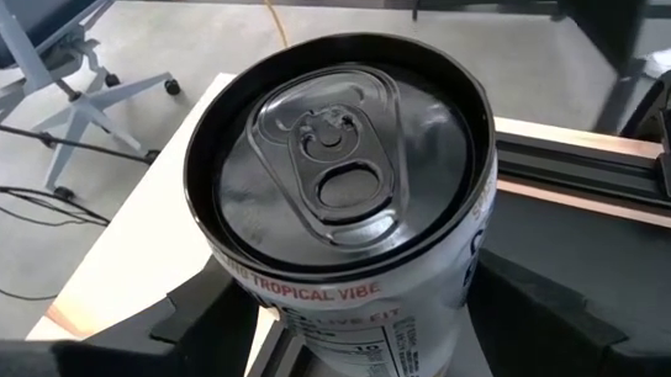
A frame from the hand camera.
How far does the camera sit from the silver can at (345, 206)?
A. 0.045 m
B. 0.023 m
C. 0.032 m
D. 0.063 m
D
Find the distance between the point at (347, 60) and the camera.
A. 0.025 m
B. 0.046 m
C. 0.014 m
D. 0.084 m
D
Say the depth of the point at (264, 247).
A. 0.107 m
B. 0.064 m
B
